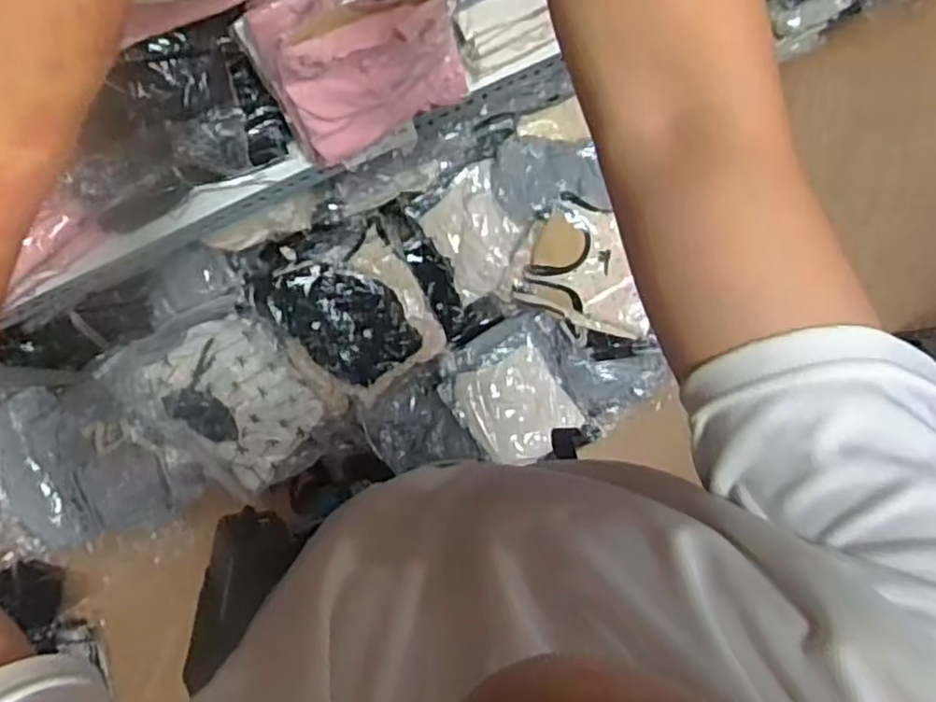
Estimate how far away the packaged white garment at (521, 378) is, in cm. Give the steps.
Edges: (480, 334), (549, 454)
Physical size ~ 27.4 cm
Size in pixels = sqrt((549 - 480)**2 + (454 - 334)**2) = 138 px
Focal length ~ 710 px
Depth = focal length * physical size / size in pixels = 710 * 27.4 / 138 = 141.0 cm
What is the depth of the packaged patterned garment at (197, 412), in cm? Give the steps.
Edges: (158, 332), (276, 483)
Physical size ~ 33.3 cm
Size in pixels = sqrt((276 - 158)**2 + (483 - 332)**2) = 192 px
Depth = focal length * physical size / size in pixels = 710 * 33.3 / 192 = 123.1 cm
